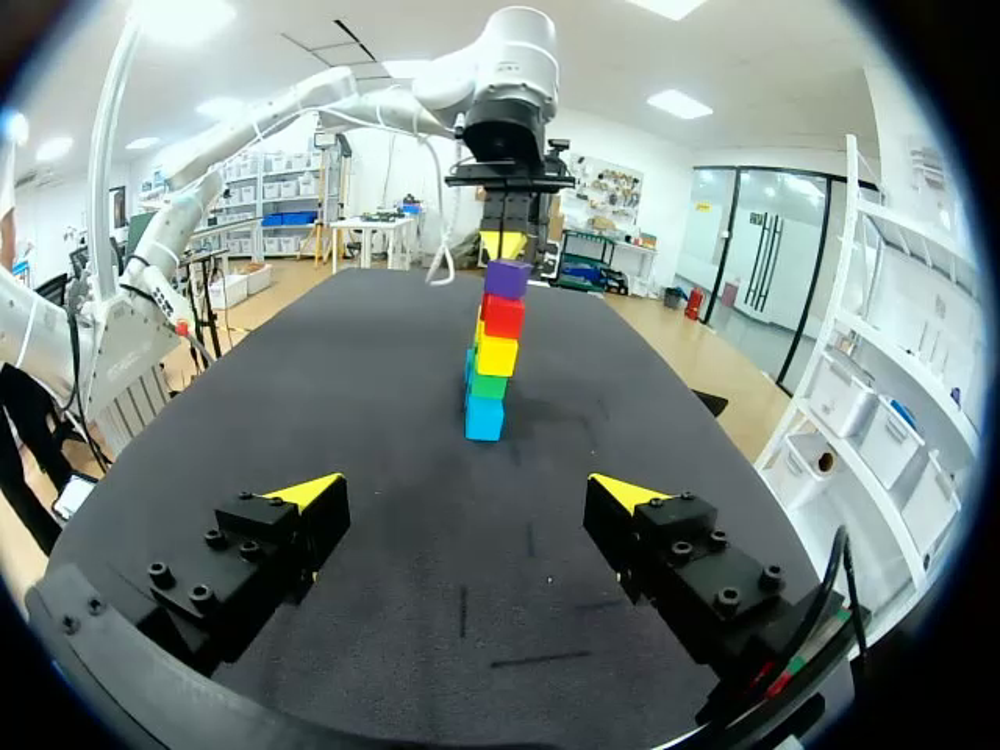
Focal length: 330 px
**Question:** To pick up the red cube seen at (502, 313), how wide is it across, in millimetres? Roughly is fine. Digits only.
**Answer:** 34

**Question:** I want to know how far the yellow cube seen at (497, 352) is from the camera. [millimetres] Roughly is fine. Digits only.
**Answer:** 277

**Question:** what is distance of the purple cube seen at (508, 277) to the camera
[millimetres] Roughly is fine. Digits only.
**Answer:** 271

